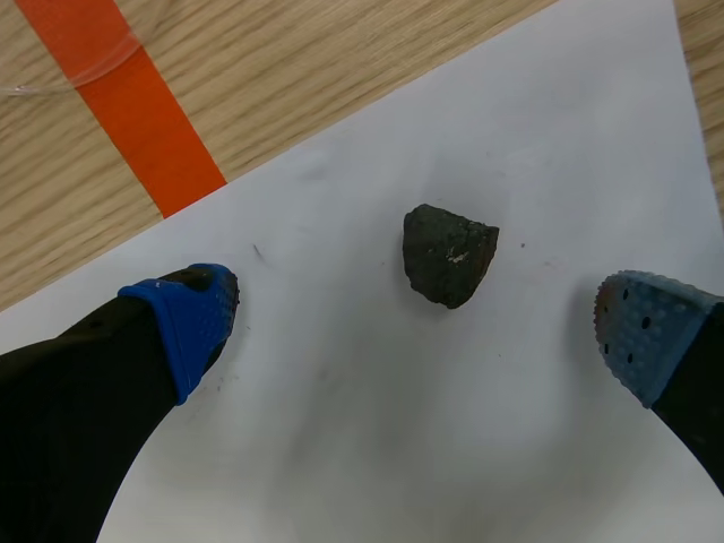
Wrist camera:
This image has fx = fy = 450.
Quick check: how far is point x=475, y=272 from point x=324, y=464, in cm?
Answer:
8.5 centimeters
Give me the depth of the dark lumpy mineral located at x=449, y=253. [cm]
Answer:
10.5 centimeters
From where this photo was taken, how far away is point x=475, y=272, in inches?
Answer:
4.3 inches
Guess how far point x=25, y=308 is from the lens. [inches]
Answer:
5.0 inches
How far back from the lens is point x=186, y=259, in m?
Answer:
0.122 meters
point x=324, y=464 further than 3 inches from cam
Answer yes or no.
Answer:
Yes
